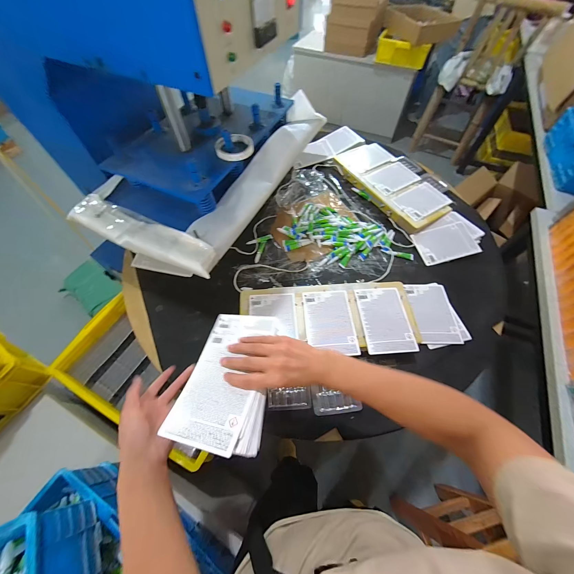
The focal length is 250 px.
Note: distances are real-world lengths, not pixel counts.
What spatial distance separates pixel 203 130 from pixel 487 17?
98.63 inches

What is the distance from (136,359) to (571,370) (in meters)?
1.16

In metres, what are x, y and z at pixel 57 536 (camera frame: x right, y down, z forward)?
(-0.312, 0.339, 0.336)

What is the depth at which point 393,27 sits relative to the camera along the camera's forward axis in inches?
75.18

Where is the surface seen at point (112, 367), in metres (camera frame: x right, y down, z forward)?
(-0.558, 0.258, 0.790)

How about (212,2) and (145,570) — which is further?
(212,2)

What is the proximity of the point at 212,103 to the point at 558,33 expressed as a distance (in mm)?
2116

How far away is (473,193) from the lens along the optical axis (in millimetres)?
1436

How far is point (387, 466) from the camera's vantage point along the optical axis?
113.2 centimetres

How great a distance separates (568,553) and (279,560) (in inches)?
12.64

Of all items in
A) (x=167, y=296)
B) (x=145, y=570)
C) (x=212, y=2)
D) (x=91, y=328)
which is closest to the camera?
(x=145, y=570)

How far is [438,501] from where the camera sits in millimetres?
1041

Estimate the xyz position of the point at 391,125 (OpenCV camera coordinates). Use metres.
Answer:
(0.964, -1.494, 2.280)

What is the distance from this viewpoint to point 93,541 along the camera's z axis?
38.2 cm

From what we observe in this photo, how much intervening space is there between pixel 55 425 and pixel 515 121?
319.1 centimetres

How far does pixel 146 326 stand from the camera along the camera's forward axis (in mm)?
631

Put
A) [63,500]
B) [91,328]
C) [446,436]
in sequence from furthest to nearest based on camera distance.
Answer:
[91,328] → [63,500] → [446,436]

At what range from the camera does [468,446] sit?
290 mm

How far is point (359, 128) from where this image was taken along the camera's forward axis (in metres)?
2.42

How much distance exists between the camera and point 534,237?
0.81 meters

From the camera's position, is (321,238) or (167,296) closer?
(167,296)

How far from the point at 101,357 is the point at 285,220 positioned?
0.75 meters

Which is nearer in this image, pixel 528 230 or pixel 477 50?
pixel 528 230
